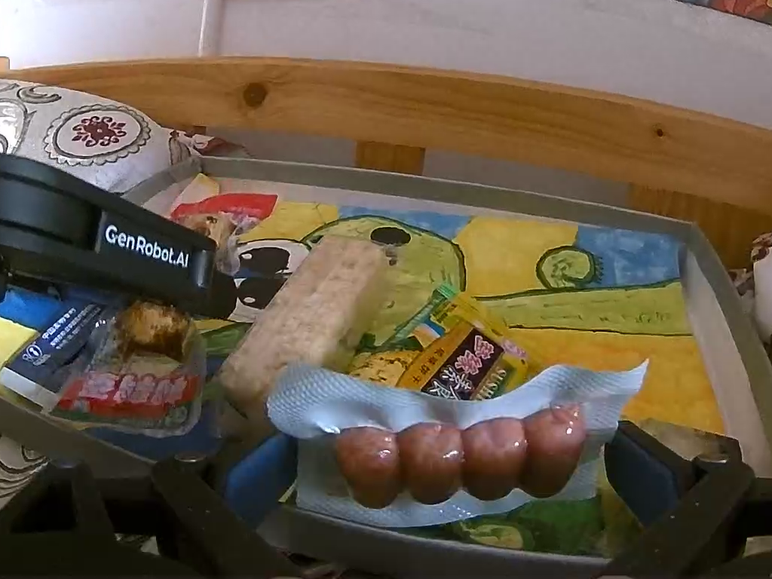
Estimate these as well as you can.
Do you know how wide the dark snack near (493, 445) is? Answer: 0.013 m.
Measure the straight-line distance from the sausage pack near (384, 456) to the dark snack near (493, 445). Answer: 0.023 m.
